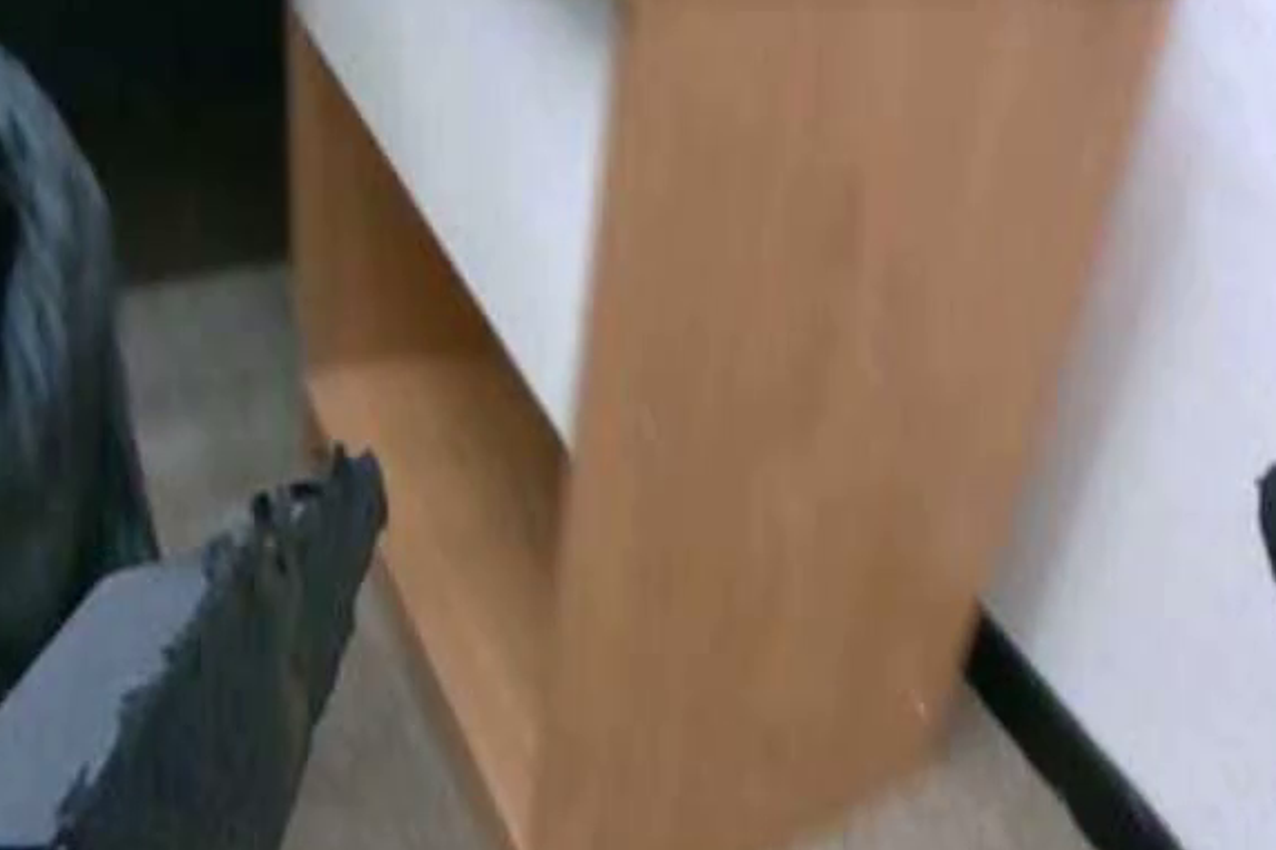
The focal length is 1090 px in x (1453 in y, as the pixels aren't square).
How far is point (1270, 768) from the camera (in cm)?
63.7
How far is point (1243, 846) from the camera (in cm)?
66.2
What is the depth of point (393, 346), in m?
0.841
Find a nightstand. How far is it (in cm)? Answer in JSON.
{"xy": [828, 362], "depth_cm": 53.0}
